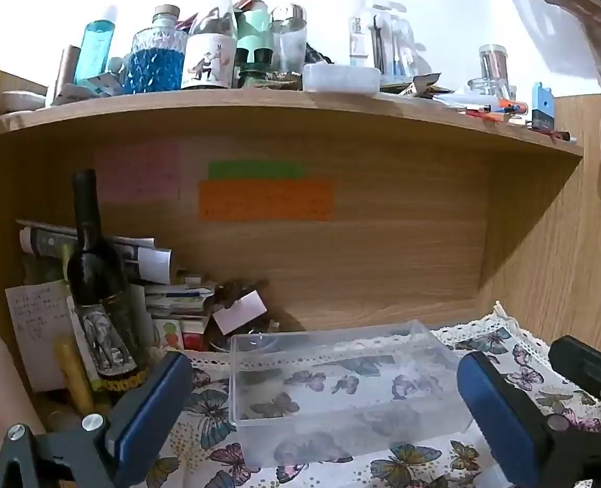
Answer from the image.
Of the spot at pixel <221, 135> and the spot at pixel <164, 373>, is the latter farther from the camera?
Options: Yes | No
No
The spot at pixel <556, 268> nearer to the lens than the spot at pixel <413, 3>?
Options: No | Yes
Yes
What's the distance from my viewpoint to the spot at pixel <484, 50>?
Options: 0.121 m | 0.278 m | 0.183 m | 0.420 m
0.420 m
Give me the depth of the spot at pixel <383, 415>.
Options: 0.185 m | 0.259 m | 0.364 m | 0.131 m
0.259 m
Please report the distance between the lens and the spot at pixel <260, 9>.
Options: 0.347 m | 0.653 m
0.347 m
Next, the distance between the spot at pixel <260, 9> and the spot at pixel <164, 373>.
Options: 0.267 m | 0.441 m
0.441 m
